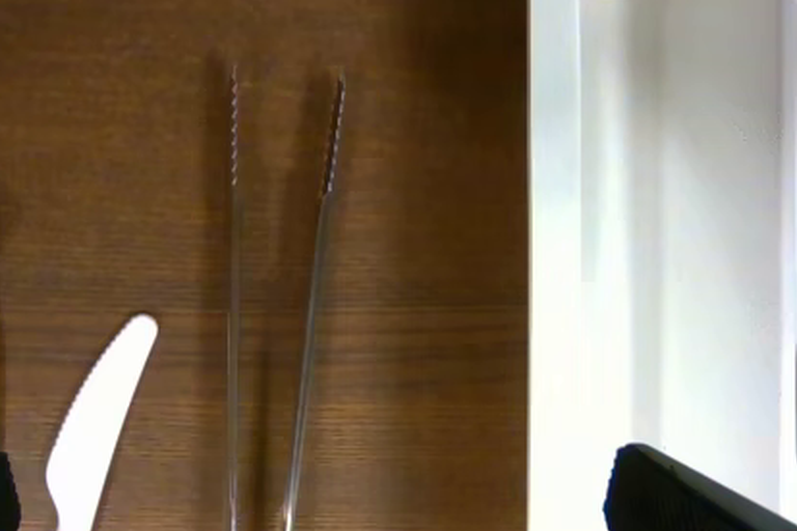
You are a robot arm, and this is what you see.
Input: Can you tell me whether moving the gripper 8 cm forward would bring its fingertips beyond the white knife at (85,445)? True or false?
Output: false
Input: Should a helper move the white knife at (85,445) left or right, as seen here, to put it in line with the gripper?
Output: right
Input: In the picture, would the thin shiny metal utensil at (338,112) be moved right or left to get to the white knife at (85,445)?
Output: left
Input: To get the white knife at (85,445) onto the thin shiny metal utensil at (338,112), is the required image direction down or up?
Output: up
